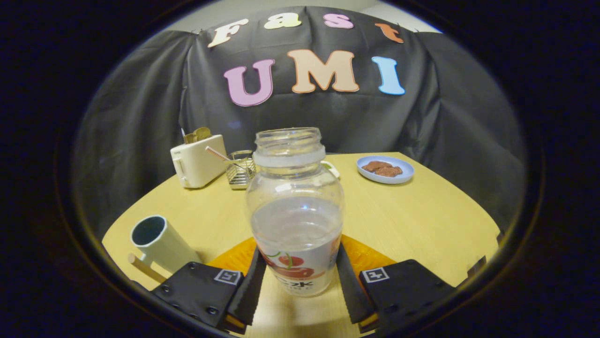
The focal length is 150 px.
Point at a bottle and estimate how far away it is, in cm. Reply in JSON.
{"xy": [294, 194], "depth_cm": 8.5}
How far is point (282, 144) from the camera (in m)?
0.08
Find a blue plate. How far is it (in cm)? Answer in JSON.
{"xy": [403, 177], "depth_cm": 36.8}
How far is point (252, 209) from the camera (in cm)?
8.9
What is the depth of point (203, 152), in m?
0.44
